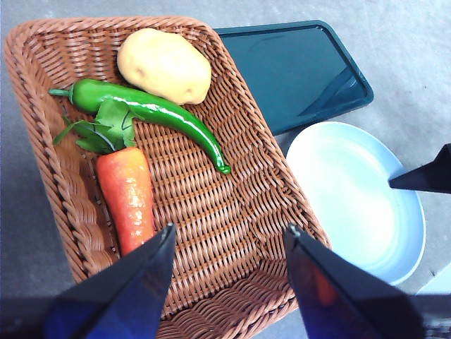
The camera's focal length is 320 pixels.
> Look at the wicker basket at pixel <216, 292>: is the carrot at pixel <122, 169> to its left or its right in the photo?
left
> The carrot at pixel <122, 169> doesn't move. Which way, right or left, does the blue plate at pixel <373, 224> need to travel in the image to reach it?
left
> Using the blue plate at pixel <373, 224> as the baseline, is the carrot at pixel <122, 169> closer to the camera or farther from it?
closer
> Which way, closer to the camera or farther from it, must the blue plate at pixel <373, 224> be carried to arrive at the wicker basket at pixel <216, 292>?
closer
> Relative to the carrot at pixel <122, 169>, is the blue plate at pixel <373, 224> up or down in the image?
down
